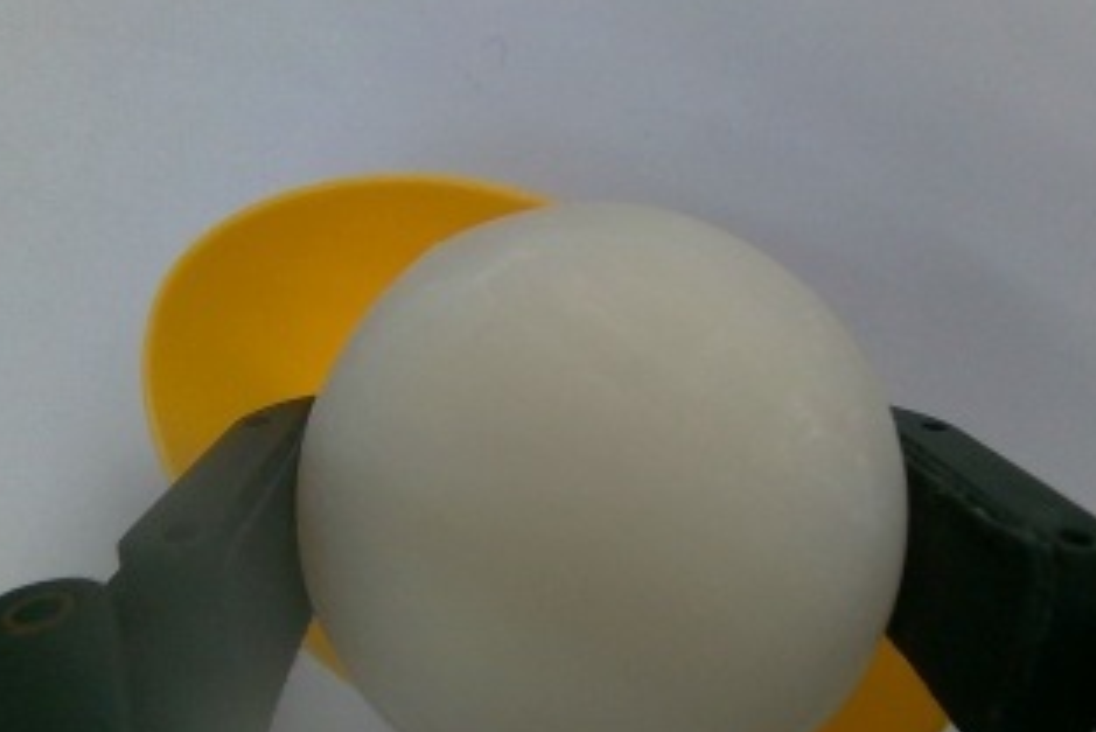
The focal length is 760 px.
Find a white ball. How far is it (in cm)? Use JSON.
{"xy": [604, 485], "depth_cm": 6.7}
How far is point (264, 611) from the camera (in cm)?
7.3
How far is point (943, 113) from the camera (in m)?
0.166
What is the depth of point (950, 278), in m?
0.161
